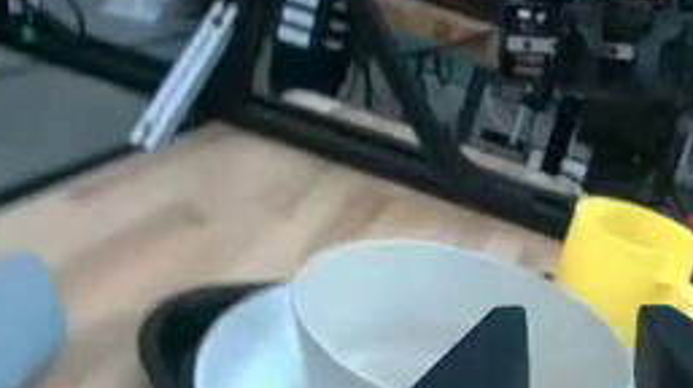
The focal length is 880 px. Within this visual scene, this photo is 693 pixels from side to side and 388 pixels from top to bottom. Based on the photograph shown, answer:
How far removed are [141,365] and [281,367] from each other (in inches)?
2.69

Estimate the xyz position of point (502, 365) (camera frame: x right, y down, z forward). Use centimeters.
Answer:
(1.6, 1.7, 8.6)

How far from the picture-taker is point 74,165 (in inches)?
26.62

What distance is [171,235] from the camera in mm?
607

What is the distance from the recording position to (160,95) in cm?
76.4

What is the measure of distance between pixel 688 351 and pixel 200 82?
2.373 feet

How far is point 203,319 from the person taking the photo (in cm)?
48.9

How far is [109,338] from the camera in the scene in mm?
482

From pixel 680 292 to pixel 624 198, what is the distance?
21.6 cm

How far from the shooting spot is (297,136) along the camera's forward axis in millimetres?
820

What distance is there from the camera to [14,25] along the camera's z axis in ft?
2.951

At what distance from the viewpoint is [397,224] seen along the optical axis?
0.704 m

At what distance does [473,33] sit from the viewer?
1707 millimetres

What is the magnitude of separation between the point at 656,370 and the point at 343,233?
0.584 metres

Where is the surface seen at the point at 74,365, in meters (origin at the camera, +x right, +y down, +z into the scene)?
(-0.127, 0.082, 0.454)

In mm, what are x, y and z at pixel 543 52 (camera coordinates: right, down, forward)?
(136, -98, 595)
